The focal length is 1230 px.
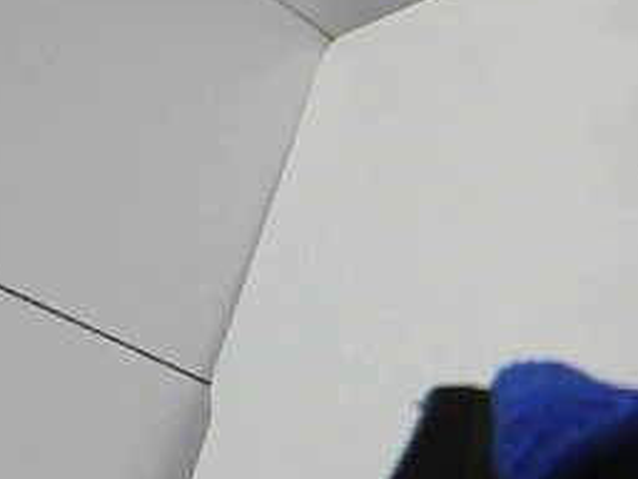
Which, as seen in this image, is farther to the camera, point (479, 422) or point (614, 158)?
point (614, 158)

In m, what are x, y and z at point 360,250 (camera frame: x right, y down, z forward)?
(0.037, 0.010, 1.111)

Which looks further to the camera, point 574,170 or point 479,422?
point 574,170

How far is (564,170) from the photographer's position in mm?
934

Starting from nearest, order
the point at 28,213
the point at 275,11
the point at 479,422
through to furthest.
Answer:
the point at 479,422, the point at 28,213, the point at 275,11

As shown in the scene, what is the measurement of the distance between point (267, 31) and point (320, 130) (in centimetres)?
13.2

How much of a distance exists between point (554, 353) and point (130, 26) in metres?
0.574

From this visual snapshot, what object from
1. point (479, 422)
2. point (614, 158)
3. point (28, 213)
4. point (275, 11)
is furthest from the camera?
point (275, 11)

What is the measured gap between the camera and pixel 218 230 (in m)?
1.236

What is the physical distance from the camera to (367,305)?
1.062 meters

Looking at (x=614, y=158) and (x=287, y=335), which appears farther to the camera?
(x=287, y=335)

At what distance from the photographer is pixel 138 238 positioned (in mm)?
1179

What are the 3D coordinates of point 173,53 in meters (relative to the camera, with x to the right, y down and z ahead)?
(-0.142, -0.184, 1.237)

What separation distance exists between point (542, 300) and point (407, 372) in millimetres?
140

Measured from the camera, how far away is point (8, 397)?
1.078 metres

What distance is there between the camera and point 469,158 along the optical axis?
1.042m

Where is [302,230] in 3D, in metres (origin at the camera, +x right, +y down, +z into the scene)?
(-0.015, -0.009, 1.205)

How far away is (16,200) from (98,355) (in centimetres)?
15.2

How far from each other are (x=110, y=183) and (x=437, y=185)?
0.311 metres

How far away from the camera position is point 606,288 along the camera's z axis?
84.1 centimetres

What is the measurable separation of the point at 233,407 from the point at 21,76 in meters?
0.351

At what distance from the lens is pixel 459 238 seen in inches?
39.44

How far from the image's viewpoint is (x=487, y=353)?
911 mm
